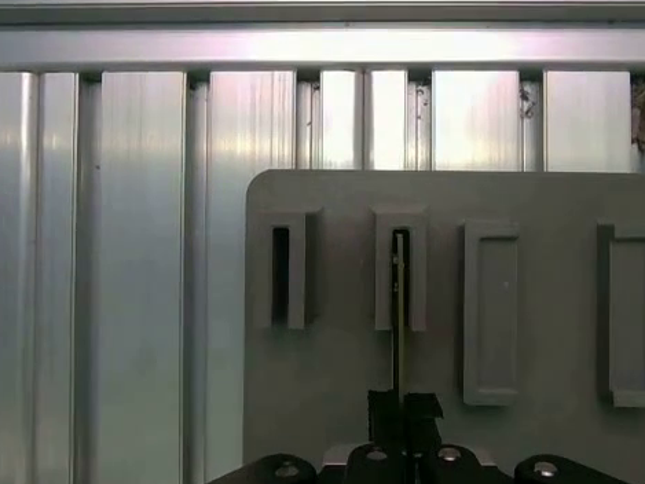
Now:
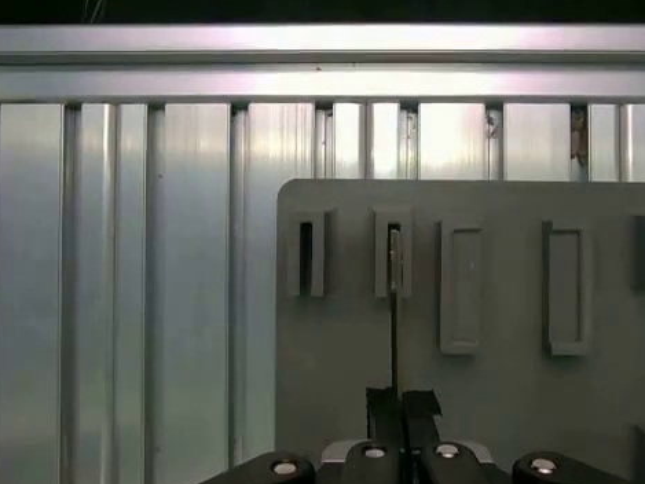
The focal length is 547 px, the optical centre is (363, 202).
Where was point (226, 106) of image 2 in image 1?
[181, 75]
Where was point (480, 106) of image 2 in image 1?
[513, 75]
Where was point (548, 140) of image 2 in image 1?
[601, 120]
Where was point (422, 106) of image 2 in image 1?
[437, 75]
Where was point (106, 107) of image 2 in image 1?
[25, 77]
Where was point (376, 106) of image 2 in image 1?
[376, 75]
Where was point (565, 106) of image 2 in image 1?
[625, 75]
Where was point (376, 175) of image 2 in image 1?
[376, 165]
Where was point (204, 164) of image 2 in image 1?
[151, 150]
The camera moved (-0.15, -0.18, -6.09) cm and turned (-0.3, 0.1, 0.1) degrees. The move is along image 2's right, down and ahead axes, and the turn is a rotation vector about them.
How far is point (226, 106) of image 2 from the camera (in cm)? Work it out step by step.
Same point in image 1: (181, 75)
Lens distortion: small
Corrected for the turn = (181, 75) rotated by (0.3, -0.1, -0.1) degrees = (179, 72)
Disparity in x = 179 - 226 = -47 px
Pixels from centre = 179 - 363 = -184 px
Depth = (focal length · move right - pixels from centre · move ahead) / disparity = (547 · (-0.15) - (-184) · (-6.09)) / (-47) = (-82.05 - 1120.56) / (-47) = -1202.61 / (-47) = 25.6 cm
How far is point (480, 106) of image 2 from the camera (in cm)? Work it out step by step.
Same point in image 1: (513, 75)
Lens distortion: small
Corrected for the turn = (513, 75) rotated by (0.3, -0.1, -0.1) degrees = (512, 72)
Disparity in y = 72 - 106 = -34 px
Pixels from centre = 72 - 202 = -130 px
Depth = (focal length · move down - pixels from centre · move ahead) / disparity = (547 · (-0.18) - (-130) · (-6.09)) / (-34) = (-98.46 - 791.7) / (-34) = -890.16 / (-34) = 26.2 cm
